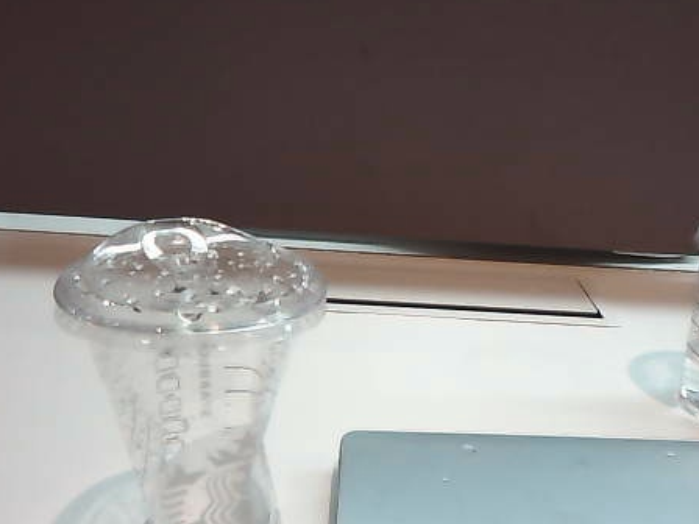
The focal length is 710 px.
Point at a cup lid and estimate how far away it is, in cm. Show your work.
Location: (181, 276)
Endpoints: (61, 276), (320, 276)
Apparent size = 320 − 61 = 259 px
True size ≈ 9.1 cm
Distance = focal length × true size / apparent size = 710 × 9.1 / 259 = 24.9 cm
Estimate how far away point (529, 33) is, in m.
0.641
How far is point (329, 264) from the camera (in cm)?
70.3
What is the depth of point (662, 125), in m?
0.687
